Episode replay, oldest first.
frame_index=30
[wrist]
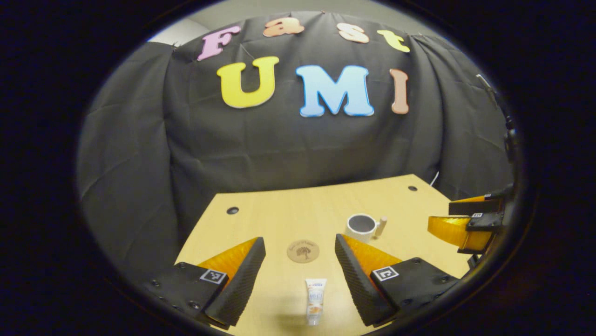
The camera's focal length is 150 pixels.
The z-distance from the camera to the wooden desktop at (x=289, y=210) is 21.6 inches.
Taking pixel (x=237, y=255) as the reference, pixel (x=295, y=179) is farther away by 27.6 inches.
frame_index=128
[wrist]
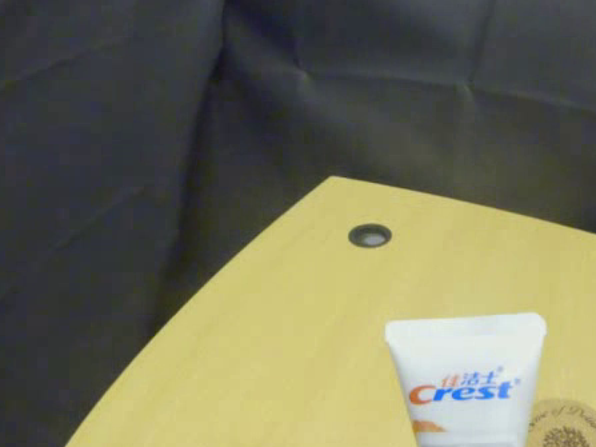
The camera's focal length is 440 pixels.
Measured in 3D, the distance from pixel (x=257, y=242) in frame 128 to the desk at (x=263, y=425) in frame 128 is 12.6 inches.
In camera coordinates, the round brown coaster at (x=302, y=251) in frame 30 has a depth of 13.8 inches.
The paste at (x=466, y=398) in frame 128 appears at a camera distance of 3.0 inches.
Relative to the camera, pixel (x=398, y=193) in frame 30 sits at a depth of 22.7 inches.
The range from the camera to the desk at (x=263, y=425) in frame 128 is 13.4 inches.
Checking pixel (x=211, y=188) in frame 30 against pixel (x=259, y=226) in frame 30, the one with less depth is pixel (x=259, y=226) in frame 30.
